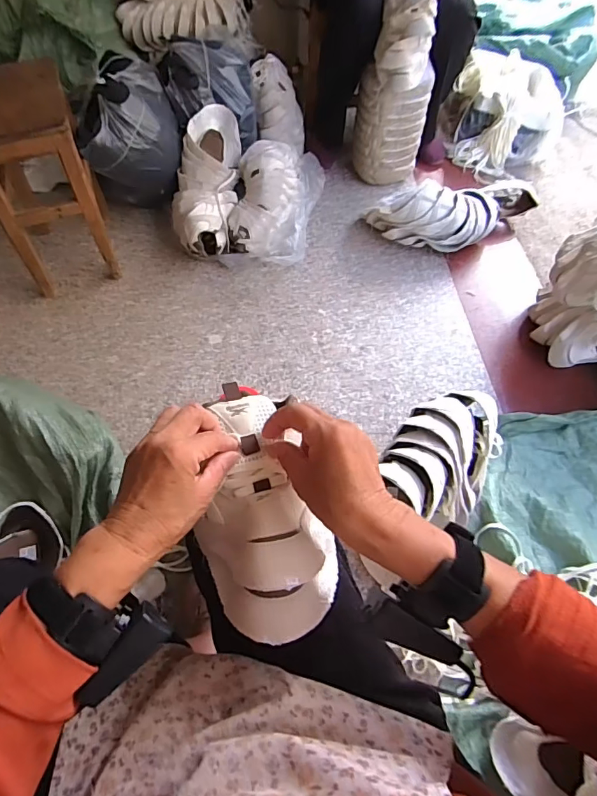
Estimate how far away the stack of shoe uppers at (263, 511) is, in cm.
40.3
